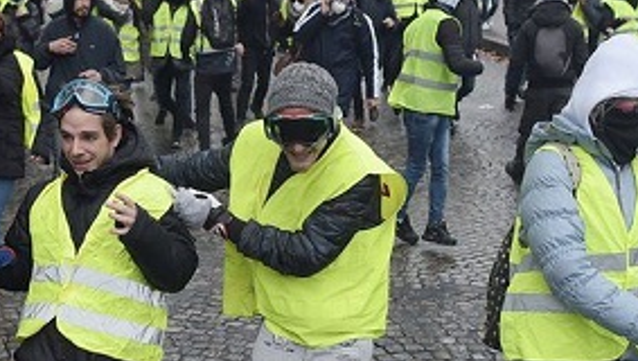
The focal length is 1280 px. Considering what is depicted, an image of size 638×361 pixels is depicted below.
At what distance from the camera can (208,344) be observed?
696 cm

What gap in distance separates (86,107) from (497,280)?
1491 mm

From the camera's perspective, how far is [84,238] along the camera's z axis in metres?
3.79

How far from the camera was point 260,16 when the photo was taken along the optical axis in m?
13.9

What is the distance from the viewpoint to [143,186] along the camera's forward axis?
3.83 meters

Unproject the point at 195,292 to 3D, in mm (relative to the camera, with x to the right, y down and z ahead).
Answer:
(-786, 707, 8053)

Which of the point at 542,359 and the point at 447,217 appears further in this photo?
the point at 447,217

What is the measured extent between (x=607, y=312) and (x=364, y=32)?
7581 mm

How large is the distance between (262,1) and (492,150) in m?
2.92

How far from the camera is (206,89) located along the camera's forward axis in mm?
12710

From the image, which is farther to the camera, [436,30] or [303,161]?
[436,30]

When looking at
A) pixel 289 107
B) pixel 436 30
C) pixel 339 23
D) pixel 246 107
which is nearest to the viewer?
pixel 289 107

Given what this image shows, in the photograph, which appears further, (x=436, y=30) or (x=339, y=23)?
(x=339, y=23)

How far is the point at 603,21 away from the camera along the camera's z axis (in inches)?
586

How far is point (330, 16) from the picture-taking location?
11.0 m

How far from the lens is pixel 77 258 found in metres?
3.78

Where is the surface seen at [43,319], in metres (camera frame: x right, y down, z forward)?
(-0.83, 0.42, 3.81)

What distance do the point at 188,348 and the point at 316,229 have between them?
3.20 metres

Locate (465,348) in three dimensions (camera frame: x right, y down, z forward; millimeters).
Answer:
(803, 924, 7046)

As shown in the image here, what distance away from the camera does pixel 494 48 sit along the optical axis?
954 inches

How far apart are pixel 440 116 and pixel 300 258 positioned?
5.57m

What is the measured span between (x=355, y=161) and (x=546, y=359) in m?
0.84

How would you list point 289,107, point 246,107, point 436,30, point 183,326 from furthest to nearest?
point 246,107 > point 436,30 > point 183,326 > point 289,107
